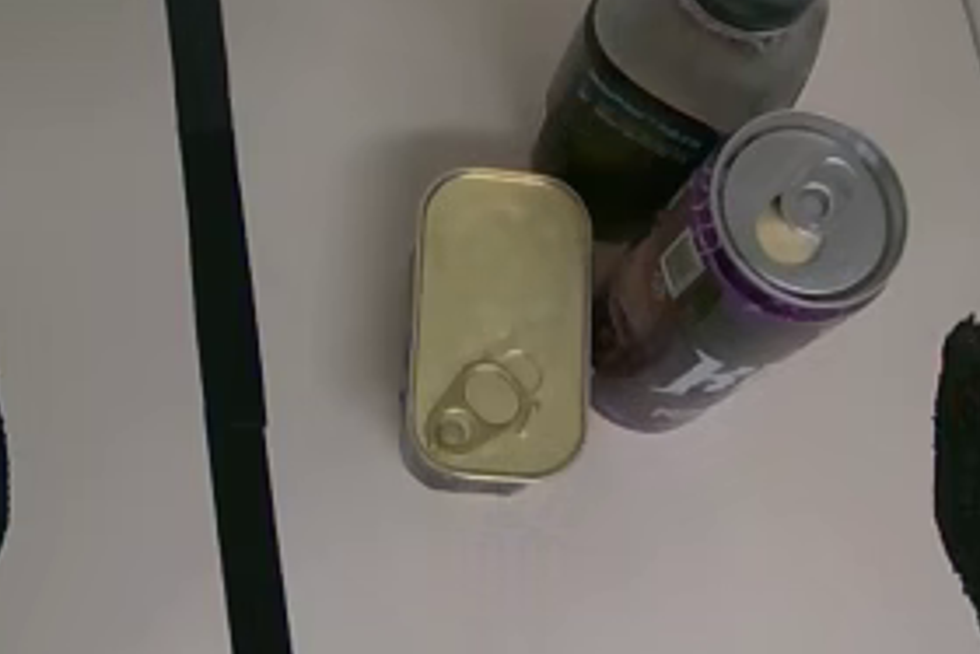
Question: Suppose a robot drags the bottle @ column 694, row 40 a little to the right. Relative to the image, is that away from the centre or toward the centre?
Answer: away from the centre

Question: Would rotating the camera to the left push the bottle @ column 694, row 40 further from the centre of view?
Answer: yes

